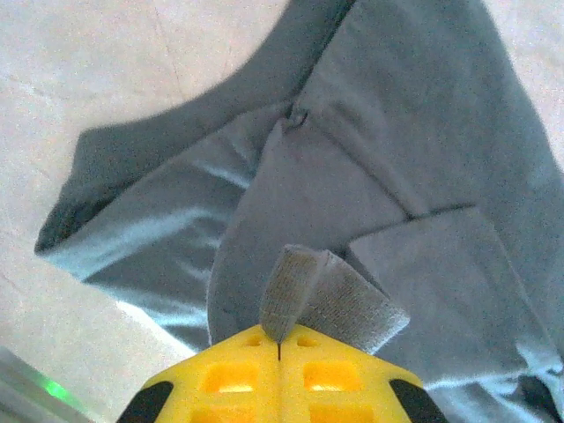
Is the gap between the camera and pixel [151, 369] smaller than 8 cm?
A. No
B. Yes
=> A. No
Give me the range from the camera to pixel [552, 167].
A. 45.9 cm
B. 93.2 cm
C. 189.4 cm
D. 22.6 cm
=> D. 22.6 cm
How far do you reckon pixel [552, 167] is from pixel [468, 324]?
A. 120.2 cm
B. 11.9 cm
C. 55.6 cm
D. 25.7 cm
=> B. 11.9 cm
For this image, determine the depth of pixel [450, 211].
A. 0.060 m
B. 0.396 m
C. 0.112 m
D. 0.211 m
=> D. 0.211 m
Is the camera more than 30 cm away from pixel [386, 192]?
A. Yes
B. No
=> B. No
